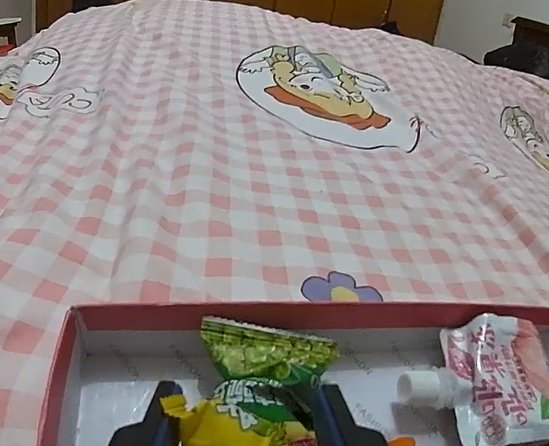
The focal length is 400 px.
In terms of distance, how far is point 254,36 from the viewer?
0.695 meters

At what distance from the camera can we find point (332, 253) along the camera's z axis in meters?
0.272

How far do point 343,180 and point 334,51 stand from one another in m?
0.473

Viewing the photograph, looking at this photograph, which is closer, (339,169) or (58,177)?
(58,177)

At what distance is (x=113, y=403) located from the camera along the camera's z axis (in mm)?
139

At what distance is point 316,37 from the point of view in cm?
76.3

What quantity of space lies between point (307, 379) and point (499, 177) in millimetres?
507

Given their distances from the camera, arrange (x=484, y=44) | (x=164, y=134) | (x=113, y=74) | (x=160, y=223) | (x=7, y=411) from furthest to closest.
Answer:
(x=484, y=44)
(x=113, y=74)
(x=164, y=134)
(x=160, y=223)
(x=7, y=411)

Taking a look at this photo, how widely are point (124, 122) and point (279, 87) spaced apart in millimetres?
264

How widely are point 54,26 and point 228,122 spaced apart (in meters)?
0.622

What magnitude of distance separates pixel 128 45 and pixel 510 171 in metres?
0.626

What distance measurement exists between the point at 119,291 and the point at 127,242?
0.146ft

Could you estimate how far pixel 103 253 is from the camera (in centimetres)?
22.4

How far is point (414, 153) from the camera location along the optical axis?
499 mm

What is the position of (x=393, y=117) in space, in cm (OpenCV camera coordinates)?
(18.2, -16.6, 58.5)

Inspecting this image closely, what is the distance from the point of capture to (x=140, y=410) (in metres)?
0.140

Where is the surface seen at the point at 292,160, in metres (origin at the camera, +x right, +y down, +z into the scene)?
(0.018, -0.062, 0.389)

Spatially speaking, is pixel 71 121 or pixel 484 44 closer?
pixel 71 121

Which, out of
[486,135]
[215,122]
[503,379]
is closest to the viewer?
[503,379]

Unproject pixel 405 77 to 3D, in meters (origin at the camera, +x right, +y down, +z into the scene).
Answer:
(0.257, -0.294, 0.726)

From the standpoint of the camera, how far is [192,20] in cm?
69.7

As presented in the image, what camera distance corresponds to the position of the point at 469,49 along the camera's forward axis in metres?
2.269

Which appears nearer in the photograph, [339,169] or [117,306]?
[117,306]
